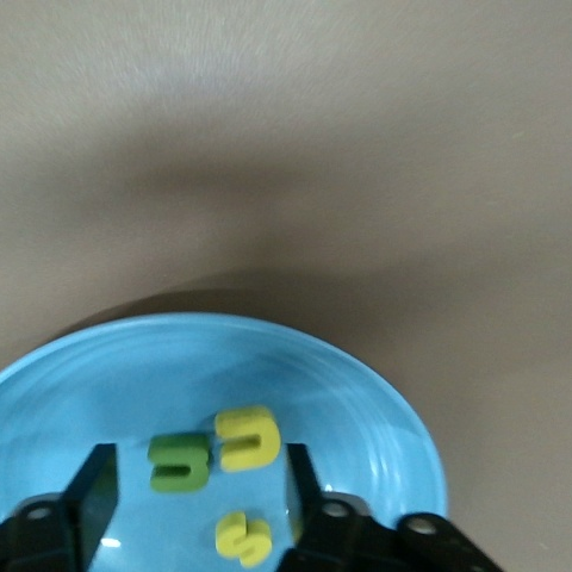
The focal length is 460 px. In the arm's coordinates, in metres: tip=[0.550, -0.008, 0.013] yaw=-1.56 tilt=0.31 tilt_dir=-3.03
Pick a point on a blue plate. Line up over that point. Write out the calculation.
Blue plate: at (122, 381)
Where the gripper would land: (201, 440)
Gap right in the picture ≈ -0.029 m
Gap up in the picture ≈ 0.024 m
Picture right, in the arm's axes = (cos(yaw), sin(yaw)) = (cos(-1.56), sin(-1.56)) = (0.011, -1.000)
Picture up, in the arm's axes = (-sin(yaw), cos(yaw)) = (1.000, 0.011)
Move = gap right × picture right + gap up × picture up = -0.029 × (0.011, -1.000) + 0.024 × (1.000, 0.011) = (0.024, 0.029) m
Target = tip + move = (0.550, -0.008) + (0.024, 0.029) = (0.574, 0.021) m
Length of the move = √(0.024² + 0.029²) = 0.038 m
Already lined up (within 0.02 m)? 0.038 ≥ 0.02, so no
